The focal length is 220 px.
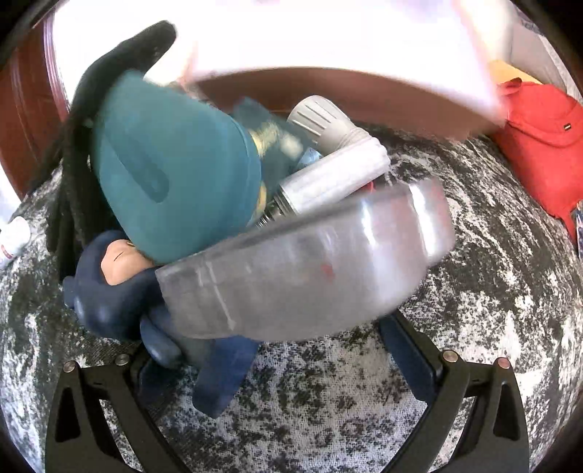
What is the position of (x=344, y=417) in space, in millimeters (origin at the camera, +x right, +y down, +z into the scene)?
(31, 91, 91)

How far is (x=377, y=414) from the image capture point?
0.294 feet

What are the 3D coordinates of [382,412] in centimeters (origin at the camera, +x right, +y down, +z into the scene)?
(5.3, 9.1, 9.0)

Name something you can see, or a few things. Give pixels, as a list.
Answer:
- teal case [175,189]

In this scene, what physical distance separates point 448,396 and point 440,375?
14 millimetres

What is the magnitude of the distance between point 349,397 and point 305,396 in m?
0.024

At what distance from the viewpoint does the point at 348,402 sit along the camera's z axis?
97mm

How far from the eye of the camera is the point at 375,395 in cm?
9.7

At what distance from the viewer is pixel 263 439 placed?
86 millimetres

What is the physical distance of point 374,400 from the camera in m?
0.095

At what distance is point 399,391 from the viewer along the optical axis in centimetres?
9.6

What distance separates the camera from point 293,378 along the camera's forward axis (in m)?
0.107

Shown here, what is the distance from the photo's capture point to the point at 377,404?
9.3 cm

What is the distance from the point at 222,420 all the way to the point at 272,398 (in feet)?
0.107

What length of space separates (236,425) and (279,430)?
0.92 inches
